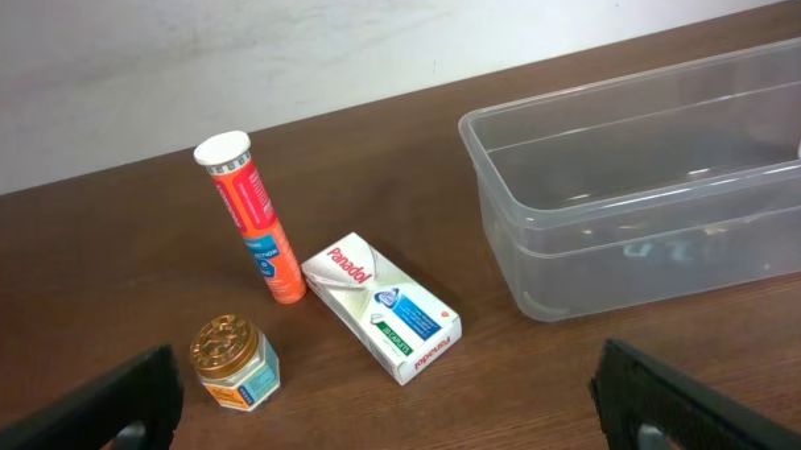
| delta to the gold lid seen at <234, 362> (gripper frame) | 8.9cm to the left, 11.0cm down, 10.9cm forward |
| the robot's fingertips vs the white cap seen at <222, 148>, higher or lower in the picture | Lower |
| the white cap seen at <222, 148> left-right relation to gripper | Left |
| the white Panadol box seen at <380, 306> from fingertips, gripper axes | 0.7cm to the left, 10.5cm down, 15.4cm forward |
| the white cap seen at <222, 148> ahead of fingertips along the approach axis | 17.8cm |
